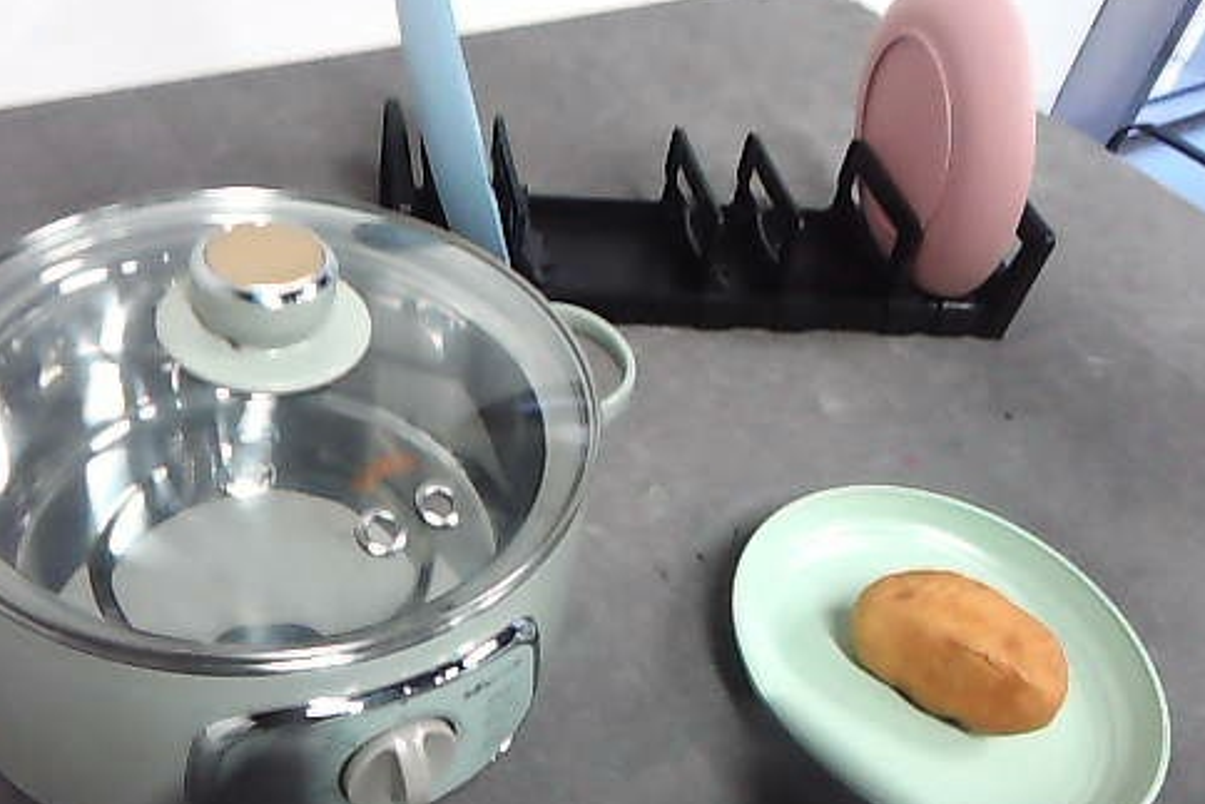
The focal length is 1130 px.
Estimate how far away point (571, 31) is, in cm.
100.4
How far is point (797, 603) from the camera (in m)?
0.558
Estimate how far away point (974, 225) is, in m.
0.654
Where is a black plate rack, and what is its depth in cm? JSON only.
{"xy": [685, 257], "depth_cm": 74.4}
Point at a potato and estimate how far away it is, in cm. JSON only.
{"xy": [939, 635], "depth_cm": 49.5}
